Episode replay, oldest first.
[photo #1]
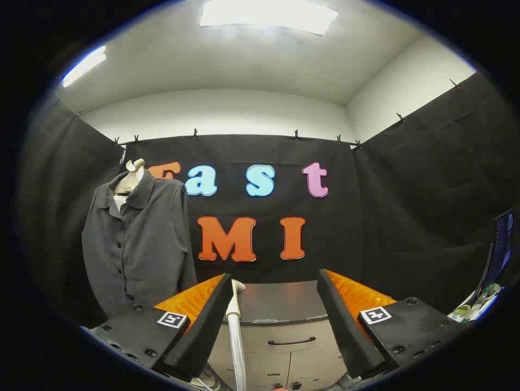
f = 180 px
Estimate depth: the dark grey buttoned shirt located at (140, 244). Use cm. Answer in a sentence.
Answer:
The photo places the dark grey buttoned shirt located at (140, 244) at a depth of 42.3 centimeters.
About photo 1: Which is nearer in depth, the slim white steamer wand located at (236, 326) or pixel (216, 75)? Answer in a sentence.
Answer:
Weighing the slim white steamer wand located at (236, 326) against pixel (216, 75) for camera distance, the nearer is the slim white steamer wand located at (236, 326).
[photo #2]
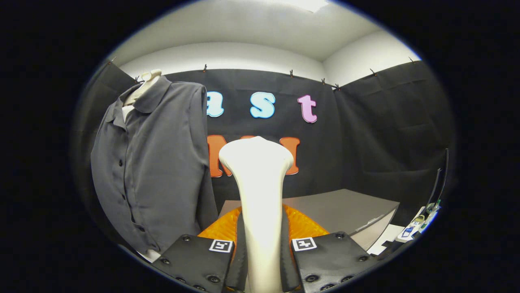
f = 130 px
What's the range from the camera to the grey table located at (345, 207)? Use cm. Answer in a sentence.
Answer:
The grey table located at (345, 207) sits 34.6 centimeters from the camera.
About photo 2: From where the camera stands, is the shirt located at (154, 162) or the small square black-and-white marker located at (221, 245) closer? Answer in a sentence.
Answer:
Depth-wise, of the shirt located at (154, 162) and the small square black-and-white marker located at (221, 245), the nearer is the small square black-and-white marker.
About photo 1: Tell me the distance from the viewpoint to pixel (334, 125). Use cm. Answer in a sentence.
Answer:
From where the picture was taken, pixel (334, 125) is about 230.6 centimeters away.
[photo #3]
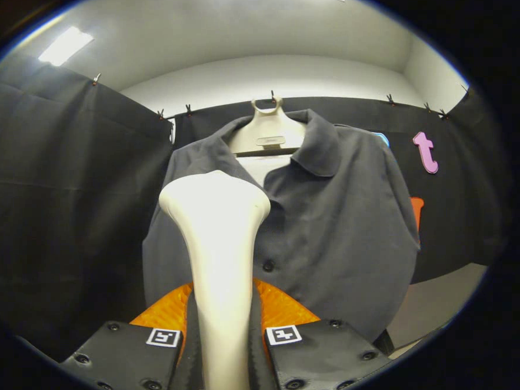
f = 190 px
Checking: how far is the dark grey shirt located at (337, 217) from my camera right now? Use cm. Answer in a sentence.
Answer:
Seen from the camera, the dark grey shirt located at (337, 217) lies at a depth of 25.4 centimeters.
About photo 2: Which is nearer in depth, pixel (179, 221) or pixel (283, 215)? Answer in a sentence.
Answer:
Out of pixel (179, 221) and pixel (283, 215), closest to the camera is pixel (283, 215).
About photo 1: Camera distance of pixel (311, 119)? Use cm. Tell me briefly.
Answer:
Pixel (311, 119) is at a depth of 227.6 centimeters.
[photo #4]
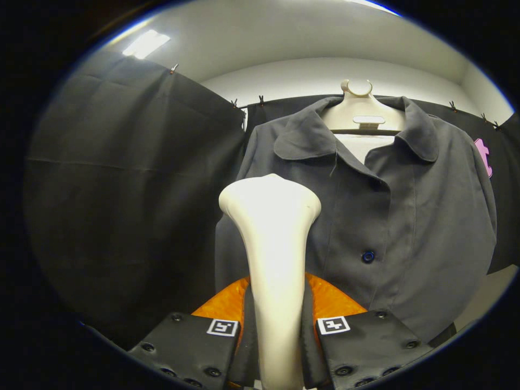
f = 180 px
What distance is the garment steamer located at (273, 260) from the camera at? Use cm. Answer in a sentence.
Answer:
From the viewpoint of this photo, the garment steamer located at (273, 260) is 11.3 centimeters away.
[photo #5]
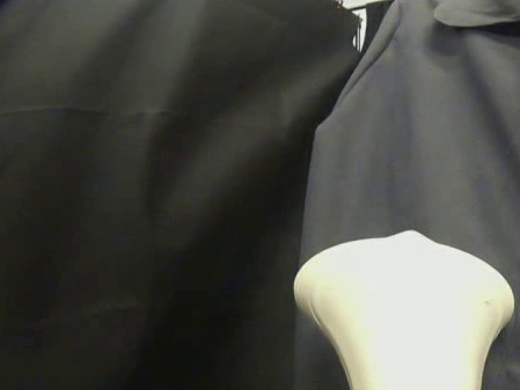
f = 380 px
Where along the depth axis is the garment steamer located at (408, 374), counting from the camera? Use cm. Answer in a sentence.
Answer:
The garment steamer located at (408, 374) sits 10.0 centimeters from the camera.
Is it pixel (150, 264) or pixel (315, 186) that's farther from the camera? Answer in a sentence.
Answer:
In this photo, of pixel (150, 264) and pixel (315, 186), the more distant one is pixel (150, 264).
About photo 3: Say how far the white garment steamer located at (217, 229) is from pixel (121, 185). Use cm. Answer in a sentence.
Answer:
Measured point to point, the white garment steamer located at (217, 229) and pixel (121, 185) are 81.9 centimeters apart.
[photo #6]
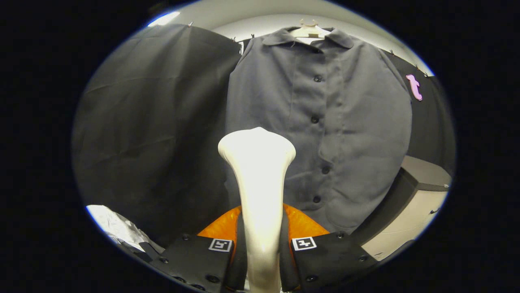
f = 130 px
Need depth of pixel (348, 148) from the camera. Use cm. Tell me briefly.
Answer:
Pixel (348, 148) appears at a camera distance of 20.9 centimeters.
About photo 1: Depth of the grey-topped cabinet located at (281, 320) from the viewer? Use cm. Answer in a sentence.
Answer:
Judging by eye, the grey-topped cabinet located at (281, 320) is 32.2 centimeters from the camera.
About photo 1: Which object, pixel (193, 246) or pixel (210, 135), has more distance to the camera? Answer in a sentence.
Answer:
Of pixel (193, 246) and pixel (210, 135), the one farther from the camera is pixel (210, 135).
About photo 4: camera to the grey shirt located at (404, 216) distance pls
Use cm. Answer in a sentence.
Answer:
The grey shirt located at (404, 216) is at a depth of 15.5 centimeters.
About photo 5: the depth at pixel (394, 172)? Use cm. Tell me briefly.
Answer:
Pixel (394, 172) lies at roughly 24.3 centimeters from the camera.
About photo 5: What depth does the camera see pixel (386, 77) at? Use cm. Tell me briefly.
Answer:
In camera coordinates, pixel (386, 77) has a depth of 28.2 centimeters.
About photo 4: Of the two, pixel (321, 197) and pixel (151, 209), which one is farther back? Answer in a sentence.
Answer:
In terms of distance to the camera, between pixel (321, 197) and pixel (151, 209) the larger belongs to pixel (151, 209).
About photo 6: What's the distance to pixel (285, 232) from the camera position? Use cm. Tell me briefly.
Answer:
The photo places pixel (285, 232) at a depth of 8.5 centimeters.
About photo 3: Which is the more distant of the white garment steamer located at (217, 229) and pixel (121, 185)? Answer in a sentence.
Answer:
Of the pair the white garment steamer located at (217, 229) and pixel (121, 185), the one farther out is pixel (121, 185).
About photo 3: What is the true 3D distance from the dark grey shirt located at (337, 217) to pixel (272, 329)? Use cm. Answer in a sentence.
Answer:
The segment joining the dark grey shirt located at (337, 217) and pixel (272, 329) has a length of 21.5 centimeters.
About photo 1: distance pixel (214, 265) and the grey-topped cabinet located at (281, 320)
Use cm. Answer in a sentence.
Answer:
The 3D distance between pixel (214, 265) and the grey-topped cabinet located at (281, 320) comes to 85.5 centimeters.
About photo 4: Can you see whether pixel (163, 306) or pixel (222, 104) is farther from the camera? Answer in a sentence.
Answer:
Of pixel (163, 306) and pixel (222, 104), the one with the larger depth is pixel (222, 104).
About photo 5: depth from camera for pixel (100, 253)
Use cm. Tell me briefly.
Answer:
The range from the camera to pixel (100, 253) is 60.3 centimeters.
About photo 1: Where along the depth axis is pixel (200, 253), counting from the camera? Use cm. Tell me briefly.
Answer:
The distance between the lens and pixel (200, 253) is 108.3 centimeters.
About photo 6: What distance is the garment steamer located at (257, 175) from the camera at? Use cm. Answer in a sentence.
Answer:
The garment steamer located at (257, 175) has a depth from the camera of 12.6 centimeters.
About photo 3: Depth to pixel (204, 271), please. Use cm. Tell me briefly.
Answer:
Looking through the camera, pixel (204, 271) is about 10.8 centimeters away.
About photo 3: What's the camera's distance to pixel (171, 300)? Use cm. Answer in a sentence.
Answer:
From where the picture was taken, pixel (171, 300) is about 9.2 centimeters away.
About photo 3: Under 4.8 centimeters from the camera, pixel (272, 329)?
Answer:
Nope
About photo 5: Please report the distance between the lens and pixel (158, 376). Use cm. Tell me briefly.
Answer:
In camera coordinates, pixel (158, 376) has a depth of 61.6 centimeters.
